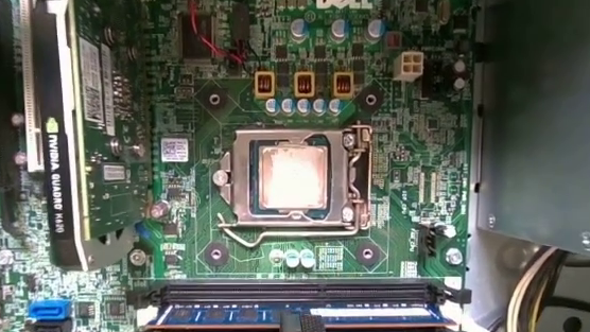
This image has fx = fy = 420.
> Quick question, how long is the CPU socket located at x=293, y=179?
7.3 cm
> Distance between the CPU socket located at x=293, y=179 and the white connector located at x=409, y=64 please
7.3 cm
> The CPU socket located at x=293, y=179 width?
5.2 cm
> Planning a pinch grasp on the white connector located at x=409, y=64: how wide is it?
1.3 cm
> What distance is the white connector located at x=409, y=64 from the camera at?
18.7 cm
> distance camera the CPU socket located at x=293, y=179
20.1 cm
